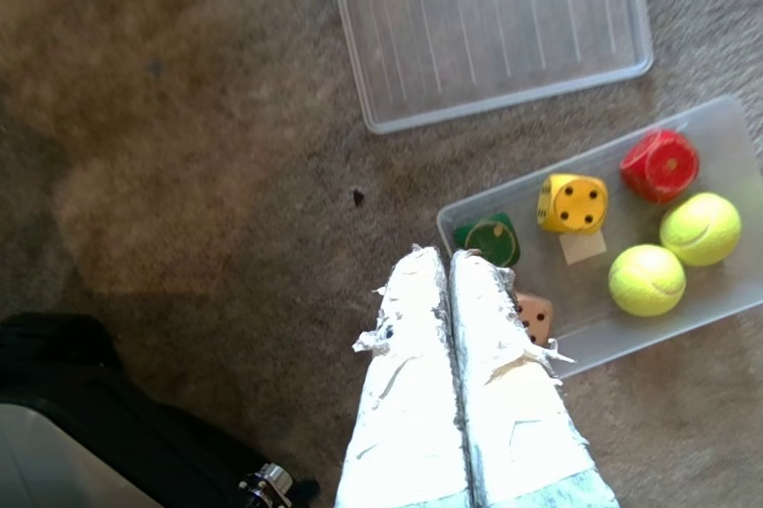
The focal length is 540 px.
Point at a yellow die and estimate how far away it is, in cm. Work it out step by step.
Location: (573, 203)
Edges: (538, 201), (606, 208)
Size in the image = √((606 - 538)² + (208 - 201)²) = 68 px
Real size ≈ 5.9 cm
Depth = focal length · real size / size in the image = 540 · 5.9 / 68 = 46.9 cm
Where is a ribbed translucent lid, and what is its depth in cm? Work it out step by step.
Location: (497, 50)
Edges: (352, 67), (651, 67)
Size in the image = 651 - 352 = 299 px
Real size ≈ 28.1 cm
Depth = focal length · real size / size in the image = 540 · 28.1 / 299 = 50.7 cm
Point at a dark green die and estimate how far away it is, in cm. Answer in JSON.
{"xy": [489, 237], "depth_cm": 48.0}
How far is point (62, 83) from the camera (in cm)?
52.0
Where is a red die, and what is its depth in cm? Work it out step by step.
Location: (661, 166)
Edges: (638, 143), (684, 189)
Size in the image = √((684 - 638)² + (189 - 143)²) = 65 px
Real size ≈ 5.9 cm
Depth = focal length · real size / size in the image = 540 · 5.9 / 65 = 49.0 cm
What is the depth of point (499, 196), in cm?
52.8
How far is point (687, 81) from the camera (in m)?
0.497
